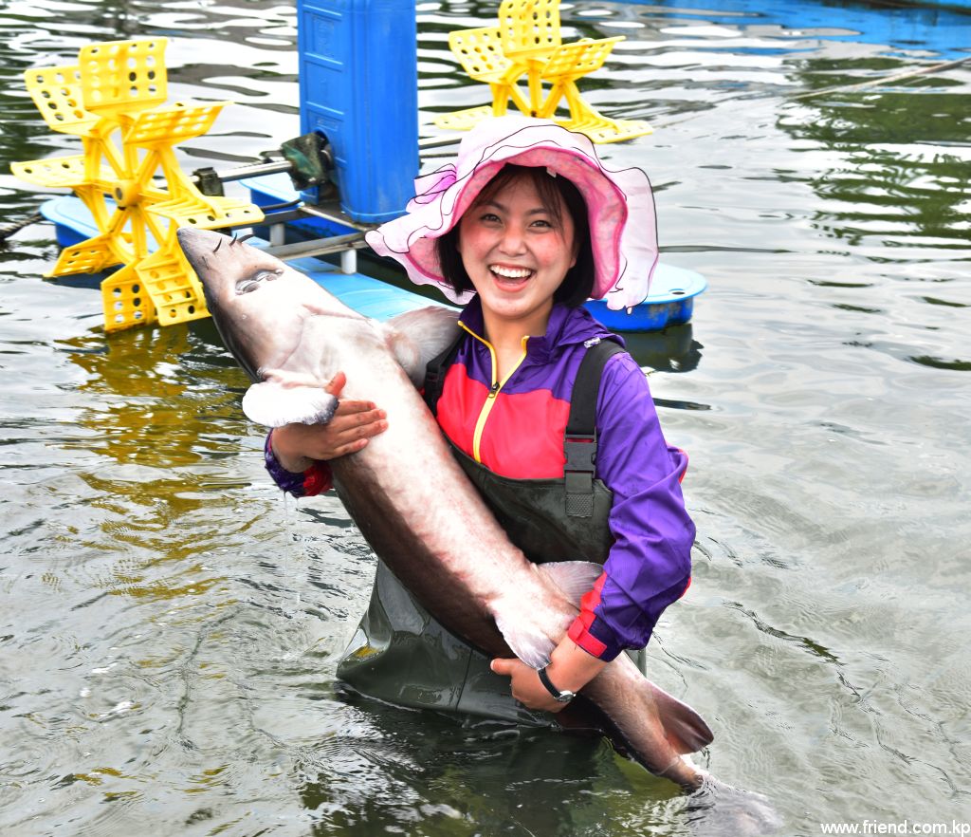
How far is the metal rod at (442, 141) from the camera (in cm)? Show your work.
Endpoints: (418, 145), (461, 138)
Real span ≈ 32.6 cm
Span in pixels = √((461 - 418)² + (145 - 138)²) = 44 px
Focal length ≈ 1230 px
Distance from the camera = focal length · real span / span in pixels = 1230 · 32.6 / 44 = 911.3 cm
